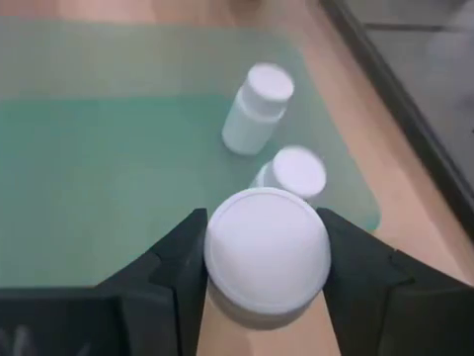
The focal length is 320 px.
For my lab report, what is the width of the round cap seen at column 266, row 248?
A: 3 cm B: 7 cm
A: 3 cm
